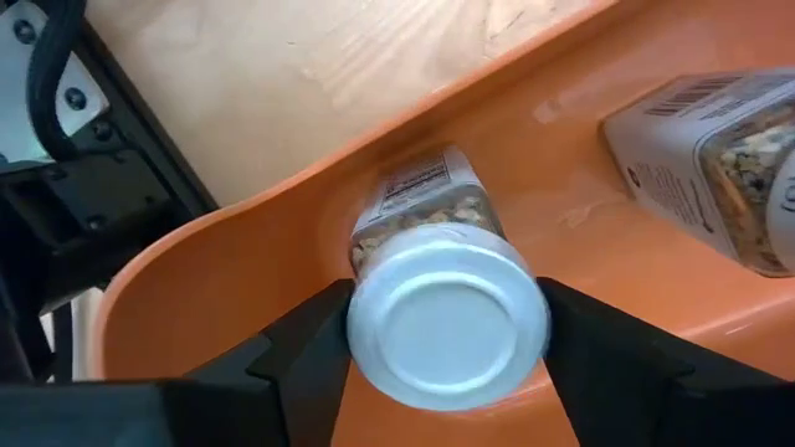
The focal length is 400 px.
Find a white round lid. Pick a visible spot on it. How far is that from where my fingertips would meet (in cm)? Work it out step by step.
Where the fingertips would meet: pixel (438, 297), depth ≈ 11.0 cm
White round lid: pixel (449, 314), depth ≈ 8.7 cm
Ahead = object depth − fingertip depth = 8.7 − 11.0 = -2.3 cm
Right of the fingertips ≈ 0.0 cm
Down from the fingertips ≈ 0.0 cm
Straight-line distance = √(ahead² + right² + down²) = √((-2.3)² + 0.0² + 0.0²) = 2.3 cm
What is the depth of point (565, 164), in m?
0.188
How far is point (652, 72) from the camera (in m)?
0.171
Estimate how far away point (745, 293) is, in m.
0.198
